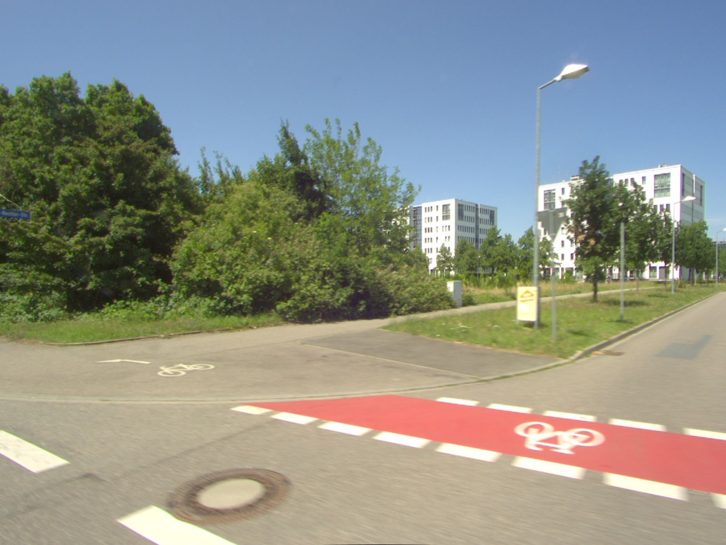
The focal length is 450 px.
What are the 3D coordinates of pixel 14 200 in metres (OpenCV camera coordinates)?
(-13.58, -2.67, 17.86)

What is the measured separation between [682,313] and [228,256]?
64.0 feet

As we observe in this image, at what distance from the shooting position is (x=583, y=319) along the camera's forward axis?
15.0 meters

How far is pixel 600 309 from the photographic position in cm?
1733

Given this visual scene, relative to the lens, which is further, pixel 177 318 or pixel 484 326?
pixel 177 318

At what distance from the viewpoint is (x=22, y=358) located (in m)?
8.43

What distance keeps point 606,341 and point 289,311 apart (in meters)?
8.90

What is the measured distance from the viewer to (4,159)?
16587mm

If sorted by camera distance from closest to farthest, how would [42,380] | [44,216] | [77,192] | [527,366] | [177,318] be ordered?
[42,380] < [527,366] < [177,318] < [77,192] < [44,216]

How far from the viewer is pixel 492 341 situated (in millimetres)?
10223

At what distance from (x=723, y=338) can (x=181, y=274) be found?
1671 centimetres

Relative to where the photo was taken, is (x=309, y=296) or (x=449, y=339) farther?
(x=309, y=296)

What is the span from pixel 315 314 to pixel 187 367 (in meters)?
6.83

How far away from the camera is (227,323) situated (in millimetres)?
12490

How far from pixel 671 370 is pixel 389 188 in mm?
14710

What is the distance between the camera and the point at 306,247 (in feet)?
51.5

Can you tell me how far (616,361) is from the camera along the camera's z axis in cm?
870

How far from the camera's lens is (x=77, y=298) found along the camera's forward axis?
17.2m

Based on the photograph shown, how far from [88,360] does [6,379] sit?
1393 mm

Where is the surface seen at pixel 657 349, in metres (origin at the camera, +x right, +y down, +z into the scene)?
(6.80, 1.71, 10.04)

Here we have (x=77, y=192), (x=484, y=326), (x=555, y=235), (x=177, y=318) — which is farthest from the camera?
(x=77, y=192)

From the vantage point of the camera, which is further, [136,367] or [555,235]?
[555,235]

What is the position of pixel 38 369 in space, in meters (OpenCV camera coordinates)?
(-5.39, 1.56, 7.56)
